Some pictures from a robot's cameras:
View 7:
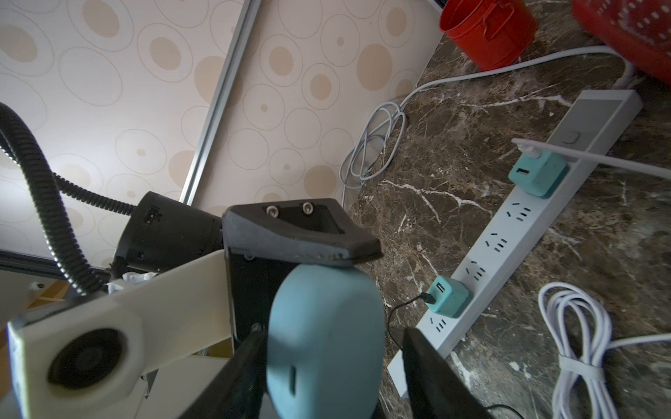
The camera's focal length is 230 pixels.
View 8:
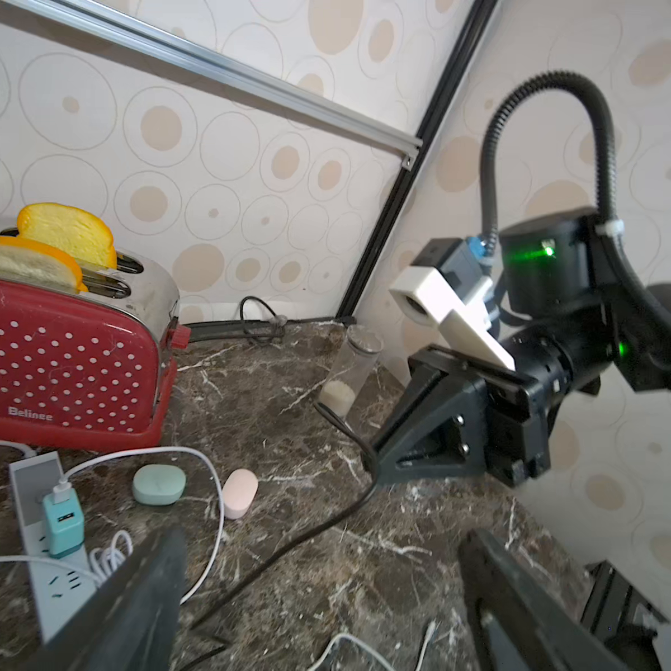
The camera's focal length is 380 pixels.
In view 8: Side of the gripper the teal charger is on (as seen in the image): left
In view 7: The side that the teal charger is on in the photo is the right.
